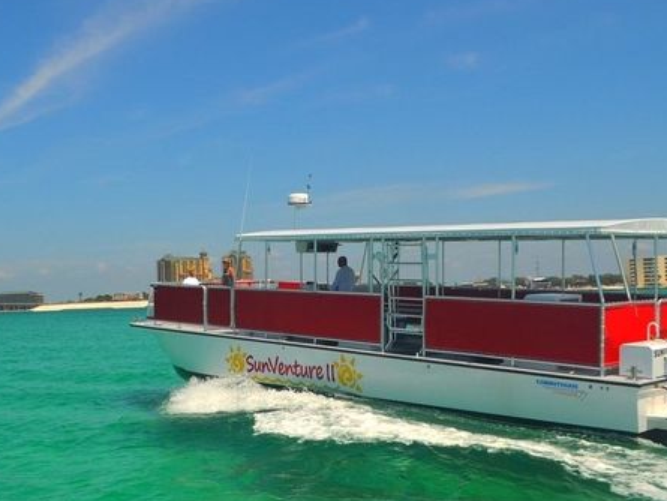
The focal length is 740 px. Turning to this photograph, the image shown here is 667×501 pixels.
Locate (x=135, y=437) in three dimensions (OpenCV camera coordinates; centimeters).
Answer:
(-340, 321, 1242)

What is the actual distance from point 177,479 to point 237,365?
16.7 feet

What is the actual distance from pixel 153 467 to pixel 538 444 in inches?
217

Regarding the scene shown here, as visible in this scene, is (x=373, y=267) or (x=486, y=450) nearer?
(x=486, y=450)

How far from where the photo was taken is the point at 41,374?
903 inches

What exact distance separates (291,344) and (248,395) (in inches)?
57.4

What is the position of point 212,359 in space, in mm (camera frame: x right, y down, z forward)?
(-2519, 2258, 15116)

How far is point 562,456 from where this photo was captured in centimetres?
1013

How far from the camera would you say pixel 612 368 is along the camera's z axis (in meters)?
10.7

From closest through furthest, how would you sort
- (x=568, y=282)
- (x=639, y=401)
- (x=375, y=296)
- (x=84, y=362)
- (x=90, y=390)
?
(x=639, y=401), (x=375, y=296), (x=568, y=282), (x=90, y=390), (x=84, y=362)

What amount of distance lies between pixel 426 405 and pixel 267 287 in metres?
4.97

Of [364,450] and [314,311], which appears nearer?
[364,450]

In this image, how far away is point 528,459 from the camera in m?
10.1

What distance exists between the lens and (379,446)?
35.7 ft

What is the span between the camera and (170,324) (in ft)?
53.7

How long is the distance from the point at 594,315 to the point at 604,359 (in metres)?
0.62

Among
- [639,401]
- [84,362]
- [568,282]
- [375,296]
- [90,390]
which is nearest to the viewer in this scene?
[639,401]

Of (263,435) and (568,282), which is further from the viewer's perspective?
(568,282)

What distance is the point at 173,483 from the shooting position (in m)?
9.51

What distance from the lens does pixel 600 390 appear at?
10435 millimetres

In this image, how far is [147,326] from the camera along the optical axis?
53.5 ft

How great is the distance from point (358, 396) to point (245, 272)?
5.28 meters

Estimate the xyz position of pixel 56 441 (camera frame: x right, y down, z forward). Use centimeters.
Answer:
(-479, 331, 1238)
